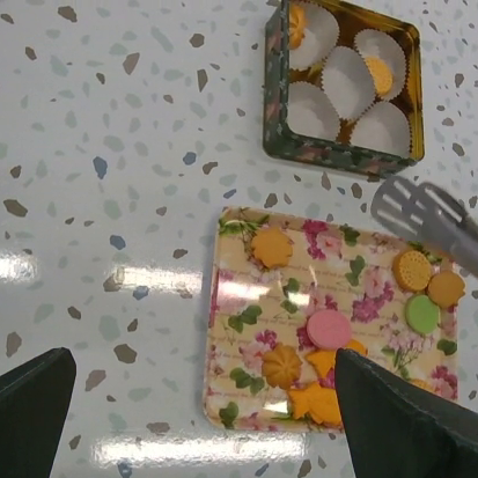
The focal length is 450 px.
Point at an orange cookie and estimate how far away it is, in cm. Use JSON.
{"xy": [379, 75], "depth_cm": 51.5}
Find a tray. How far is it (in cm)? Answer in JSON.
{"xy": [237, 348], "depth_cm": 43.6}
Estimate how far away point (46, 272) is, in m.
0.394
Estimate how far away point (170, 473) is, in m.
0.402
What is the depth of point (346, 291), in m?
0.485
